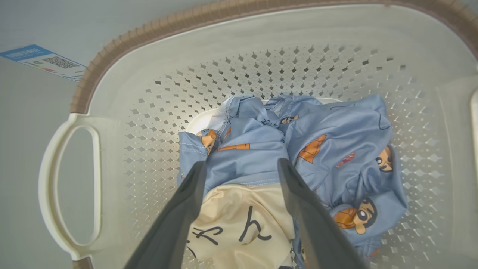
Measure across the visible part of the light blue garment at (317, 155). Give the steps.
Actual size ≈ 21.2 cm
Edge pixels: (217, 114), (403, 190)
Size in pixels = √((403 − 217)² + (190 − 114)²) = 201 px
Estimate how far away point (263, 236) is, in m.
0.168
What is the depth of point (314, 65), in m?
0.174
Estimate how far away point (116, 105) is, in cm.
16.7
